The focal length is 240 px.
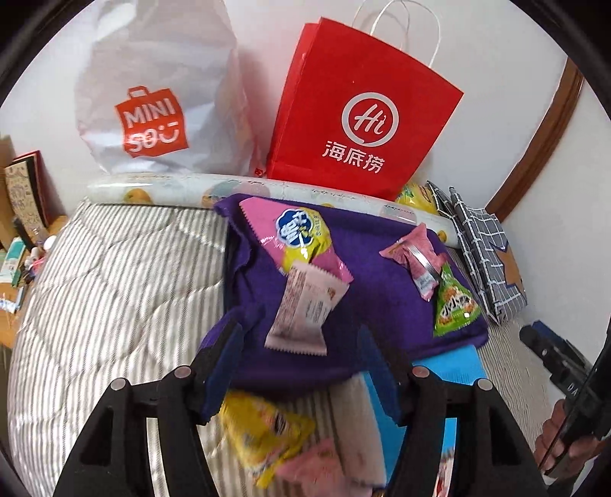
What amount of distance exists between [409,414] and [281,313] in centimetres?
14.5

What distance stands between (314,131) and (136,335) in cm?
31.3

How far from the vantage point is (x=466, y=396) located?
0.196 feet

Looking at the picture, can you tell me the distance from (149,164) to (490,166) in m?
0.755

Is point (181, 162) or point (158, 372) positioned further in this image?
point (181, 162)

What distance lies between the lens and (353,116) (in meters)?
0.264

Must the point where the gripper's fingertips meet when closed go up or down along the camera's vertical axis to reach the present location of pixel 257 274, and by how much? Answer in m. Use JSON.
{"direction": "up", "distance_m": 0.026}

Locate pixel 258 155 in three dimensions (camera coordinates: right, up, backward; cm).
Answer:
(-7.1, 18.1, -35.3)

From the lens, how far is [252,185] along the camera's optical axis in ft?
0.876

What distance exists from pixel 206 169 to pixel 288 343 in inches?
8.99

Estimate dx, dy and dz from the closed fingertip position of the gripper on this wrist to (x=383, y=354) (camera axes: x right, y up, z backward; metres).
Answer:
(0.033, -0.001, 0.045)

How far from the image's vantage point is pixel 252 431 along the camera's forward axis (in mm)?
104

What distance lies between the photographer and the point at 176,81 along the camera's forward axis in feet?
0.517

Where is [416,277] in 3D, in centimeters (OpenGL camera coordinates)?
(15.5, -1.6, -29.0)

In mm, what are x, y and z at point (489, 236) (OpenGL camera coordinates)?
(476, 74, -451)

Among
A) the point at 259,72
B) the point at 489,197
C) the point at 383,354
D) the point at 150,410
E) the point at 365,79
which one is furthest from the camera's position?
the point at 489,197

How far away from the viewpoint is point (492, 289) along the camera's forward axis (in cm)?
31.7

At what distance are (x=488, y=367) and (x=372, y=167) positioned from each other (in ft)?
1.184

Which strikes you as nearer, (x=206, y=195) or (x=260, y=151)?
(x=206, y=195)

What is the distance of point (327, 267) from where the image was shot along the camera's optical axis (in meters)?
0.226

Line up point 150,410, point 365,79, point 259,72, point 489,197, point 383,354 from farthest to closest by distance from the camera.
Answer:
point 489,197
point 259,72
point 365,79
point 383,354
point 150,410

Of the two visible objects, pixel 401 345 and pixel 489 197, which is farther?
pixel 489 197

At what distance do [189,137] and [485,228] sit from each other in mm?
648

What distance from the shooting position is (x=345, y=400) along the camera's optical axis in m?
0.157

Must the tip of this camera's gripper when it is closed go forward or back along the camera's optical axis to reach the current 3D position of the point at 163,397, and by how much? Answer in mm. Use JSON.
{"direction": "back", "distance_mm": 73}

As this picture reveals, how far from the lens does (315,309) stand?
7.72 inches

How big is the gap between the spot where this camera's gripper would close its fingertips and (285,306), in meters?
0.065
